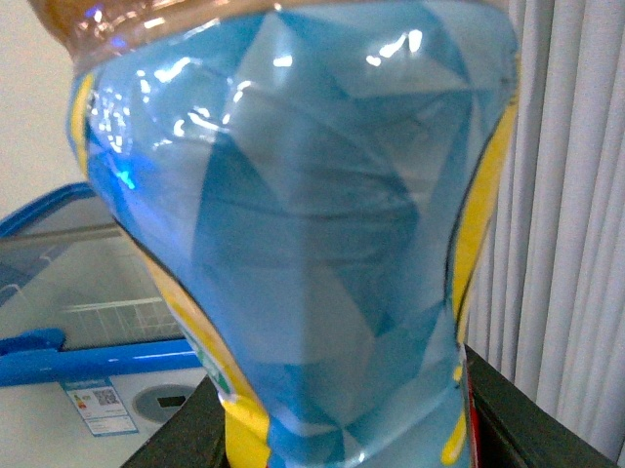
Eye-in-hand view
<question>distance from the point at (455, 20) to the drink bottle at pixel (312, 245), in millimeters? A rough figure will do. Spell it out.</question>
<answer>thirty-nine millimetres</answer>
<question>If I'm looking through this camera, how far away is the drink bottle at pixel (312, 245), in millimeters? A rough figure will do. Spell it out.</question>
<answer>fifty-six millimetres</answer>
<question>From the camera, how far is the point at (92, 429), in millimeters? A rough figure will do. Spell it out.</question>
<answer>five hundred fifty-seven millimetres</answer>
